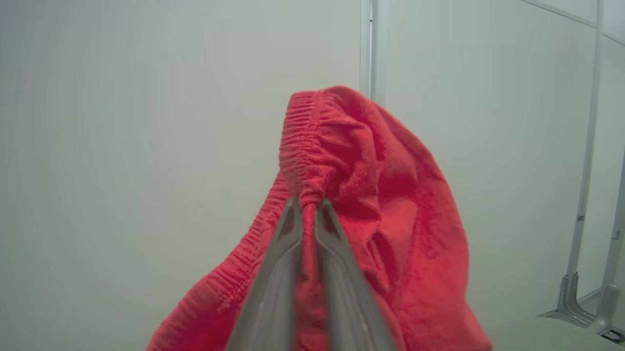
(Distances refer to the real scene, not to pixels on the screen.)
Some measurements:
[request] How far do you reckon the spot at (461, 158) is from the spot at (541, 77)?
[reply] around 46.0cm
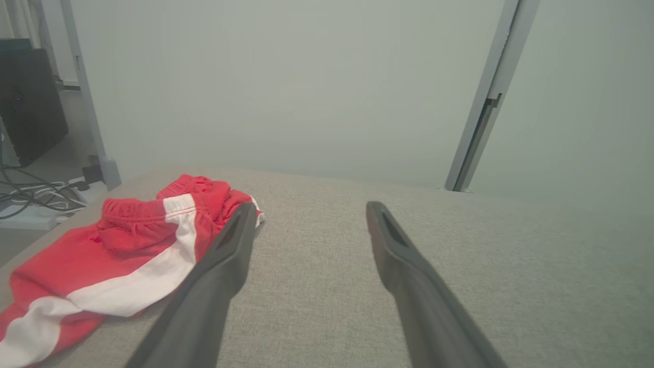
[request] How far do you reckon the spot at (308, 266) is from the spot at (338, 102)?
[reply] around 50.0cm
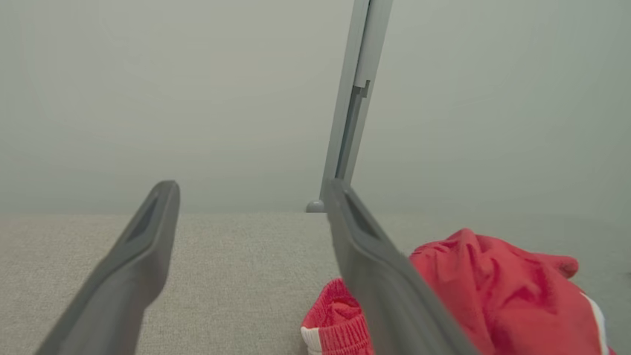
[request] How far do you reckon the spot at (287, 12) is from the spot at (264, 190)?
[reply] around 34.0cm
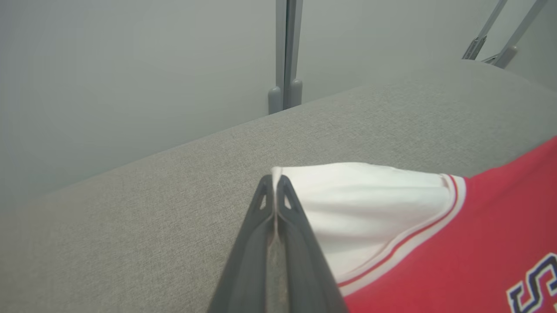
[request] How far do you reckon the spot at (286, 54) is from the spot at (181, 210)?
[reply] around 49.7cm
